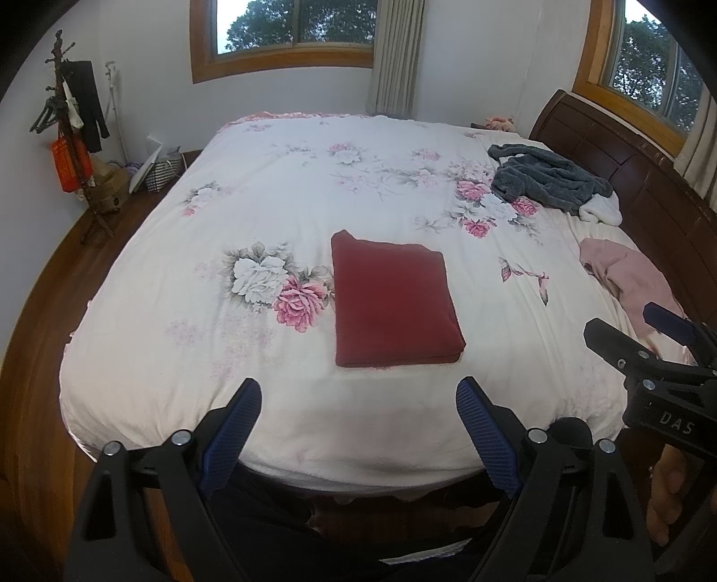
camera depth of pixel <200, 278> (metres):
0.561
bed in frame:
Yes.
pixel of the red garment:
<394, 304>
